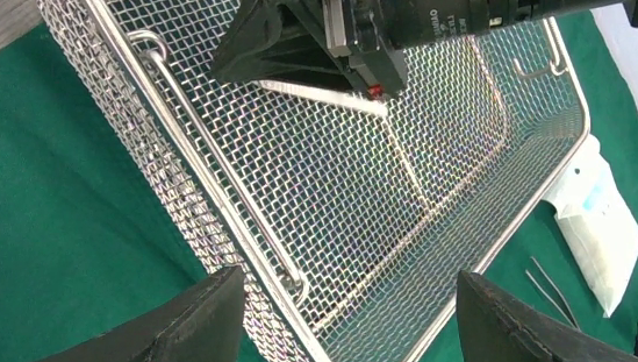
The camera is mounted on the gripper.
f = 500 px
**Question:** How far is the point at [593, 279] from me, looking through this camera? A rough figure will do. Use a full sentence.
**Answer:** From the viewpoint of this photo, the point at [593, 279] is 50 cm away.

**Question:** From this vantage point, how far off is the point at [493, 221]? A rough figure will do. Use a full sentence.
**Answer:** The point at [493, 221] is at a depth of 35 cm.

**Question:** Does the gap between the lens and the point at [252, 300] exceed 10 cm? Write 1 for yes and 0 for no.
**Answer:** 1

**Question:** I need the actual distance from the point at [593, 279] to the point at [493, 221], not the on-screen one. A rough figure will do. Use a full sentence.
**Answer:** Taking depth into account, the point at [593, 279] and the point at [493, 221] are 23 cm apart.

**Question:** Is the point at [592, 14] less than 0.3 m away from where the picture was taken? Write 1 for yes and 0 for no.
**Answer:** 0

